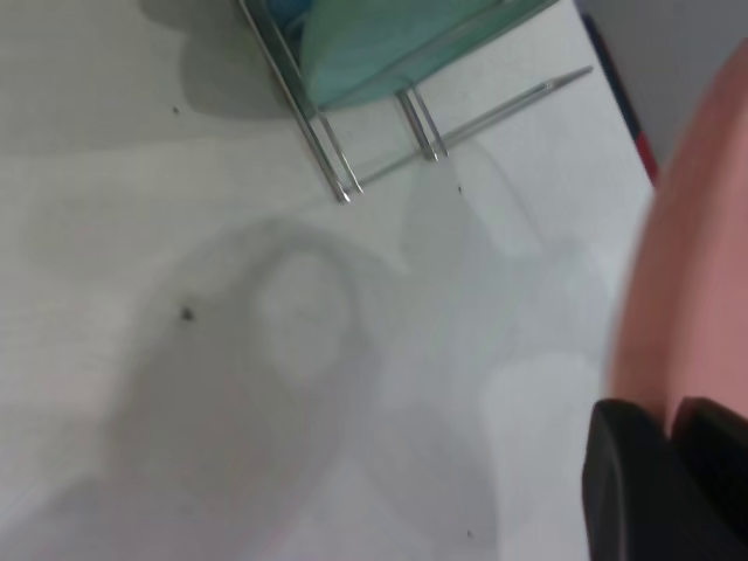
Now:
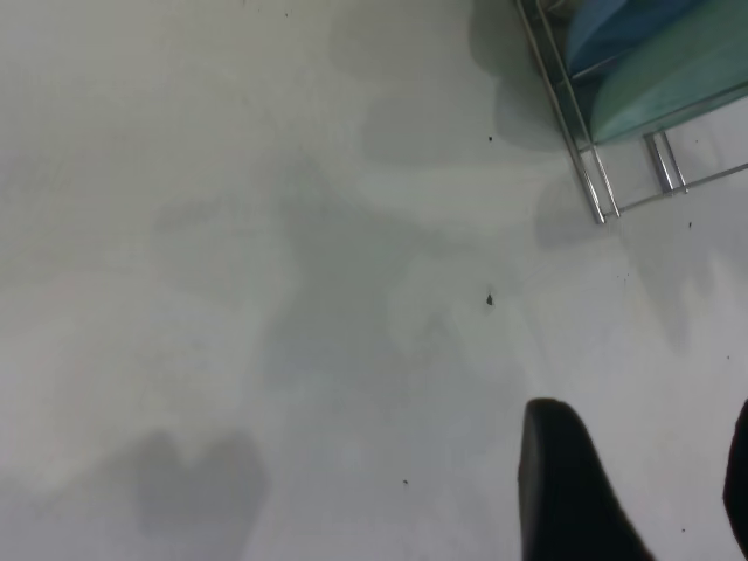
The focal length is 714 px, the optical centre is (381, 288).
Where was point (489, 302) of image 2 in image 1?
[185, 316]
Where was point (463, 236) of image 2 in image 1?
[140, 240]
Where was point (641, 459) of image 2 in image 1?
[410, 461]
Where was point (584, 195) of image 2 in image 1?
[321, 170]
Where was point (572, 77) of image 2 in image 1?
[284, 29]
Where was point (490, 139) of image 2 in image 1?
[175, 111]
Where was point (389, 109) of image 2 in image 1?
[5, 85]
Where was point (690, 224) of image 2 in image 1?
[459, 187]
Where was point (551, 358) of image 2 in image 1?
[283, 369]
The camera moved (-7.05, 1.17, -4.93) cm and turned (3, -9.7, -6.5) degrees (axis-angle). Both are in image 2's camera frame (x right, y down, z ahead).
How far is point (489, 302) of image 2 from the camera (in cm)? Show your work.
Same point in image 1: (185, 316)
Lens distortion: small
Without the rotation = (185, 316) rotated by (-3, 9.7, 6.5) degrees = (306, 337)
Parallax in x = 306 - 489 = -183 px
Pixels from centre = 306 - 381 = -75 px
Depth = (focal length * move right - pixels from centre * move ahead) / parallax = (714 * (-7.05) - (-75) * (-4.93)) / (-183) = (-5033.7 - 369.75) / (-183) = -5403.45 / (-183) = 29.5 cm
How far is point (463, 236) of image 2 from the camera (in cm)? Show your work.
Same point in image 1: (140, 240)
Lens distortion: small
Without the rotation = (140, 240) rotated by (-3, 9.7, 6.5) degrees = (273, 260)
Parallax in x = 273 - 463 = -190 px
Pixels from centre = 273 - 381 = -108 px
Depth = (focal length * move right - pixels from centre * move ahead) / parallax = (714 * (-7.05) - (-108) * (-4.93)) / (-190) = (-5033.7 - 532.44) / (-190) = -5566.14 / (-190) = 29.3 cm
